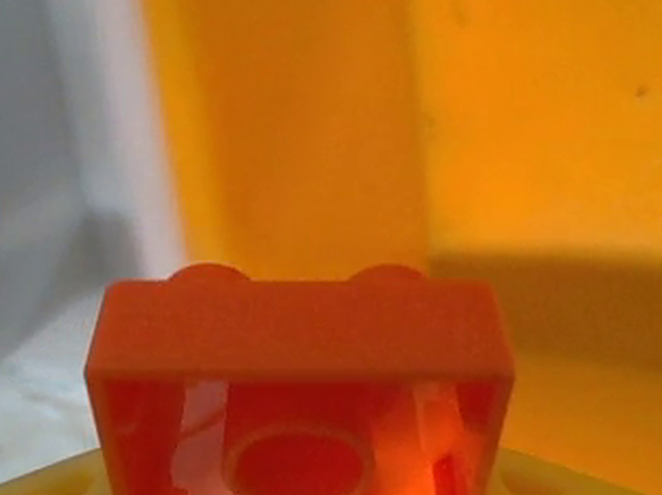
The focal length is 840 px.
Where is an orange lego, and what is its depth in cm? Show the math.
Pixel: (300, 434)
Edge pixels: (107, 467), (490, 467)
Size in pixels = 490 - 107 = 383 px
Real size ≈ 3.1 cm
Depth = focal length × real size / size in pixels = 840 × 3.1 / 383 = 6.8 cm
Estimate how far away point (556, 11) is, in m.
0.174
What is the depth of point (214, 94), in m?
0.148
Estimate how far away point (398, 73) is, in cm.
19.1
